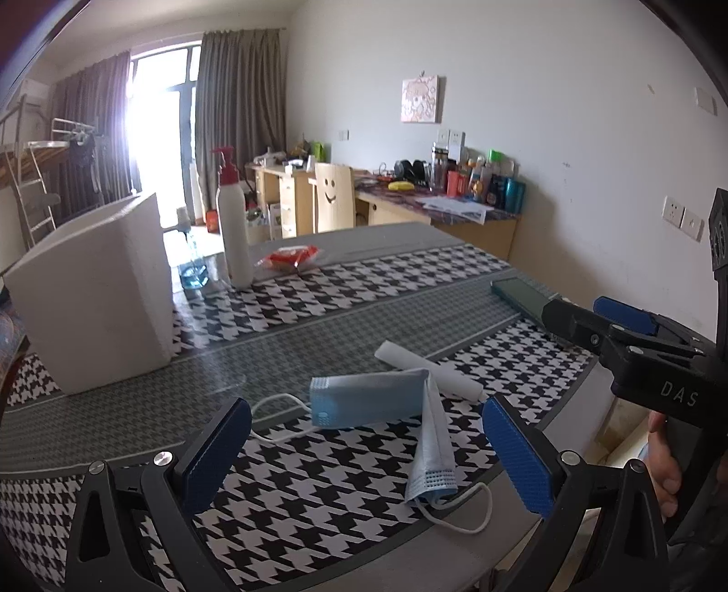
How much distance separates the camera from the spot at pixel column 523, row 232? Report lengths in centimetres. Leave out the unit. 102.1
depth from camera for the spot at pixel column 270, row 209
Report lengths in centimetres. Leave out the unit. 226.1
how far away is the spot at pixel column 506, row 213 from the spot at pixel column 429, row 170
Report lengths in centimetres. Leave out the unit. 43.4
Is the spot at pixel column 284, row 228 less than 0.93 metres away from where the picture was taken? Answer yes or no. no
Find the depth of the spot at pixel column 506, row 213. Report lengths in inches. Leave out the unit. 37.2
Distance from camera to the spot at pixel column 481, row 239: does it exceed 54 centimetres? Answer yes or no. yes
